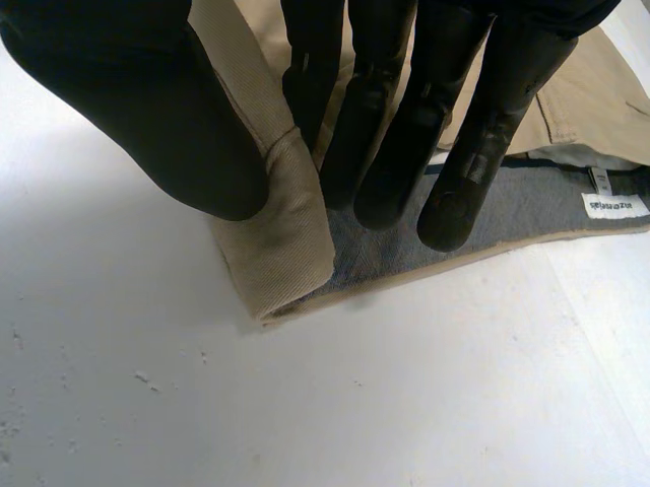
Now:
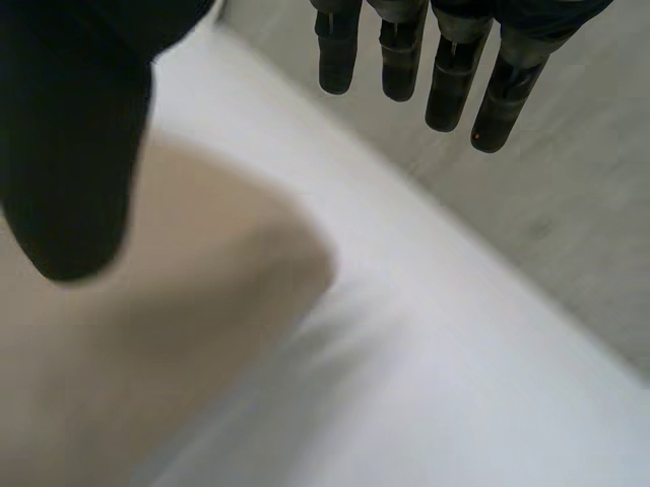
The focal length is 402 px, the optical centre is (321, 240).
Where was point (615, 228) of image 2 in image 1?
out of view
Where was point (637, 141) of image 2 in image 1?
out of view
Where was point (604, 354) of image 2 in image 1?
out of view
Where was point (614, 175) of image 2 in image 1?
out of view
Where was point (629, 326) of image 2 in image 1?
out of view
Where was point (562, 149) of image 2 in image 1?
out of view
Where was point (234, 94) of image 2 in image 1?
out of view
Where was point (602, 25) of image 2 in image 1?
out of view
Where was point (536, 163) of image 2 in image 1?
out of view
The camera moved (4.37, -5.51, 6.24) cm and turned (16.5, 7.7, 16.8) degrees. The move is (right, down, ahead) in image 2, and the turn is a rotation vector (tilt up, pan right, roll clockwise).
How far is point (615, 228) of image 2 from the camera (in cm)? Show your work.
Match in image 1: out of view, so can't triangulate
Depth by eye: about 51.6 cm
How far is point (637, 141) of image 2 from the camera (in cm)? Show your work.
Match in image 1: out of view, so can't triangulate
Depth by eye: about 49.0 cm
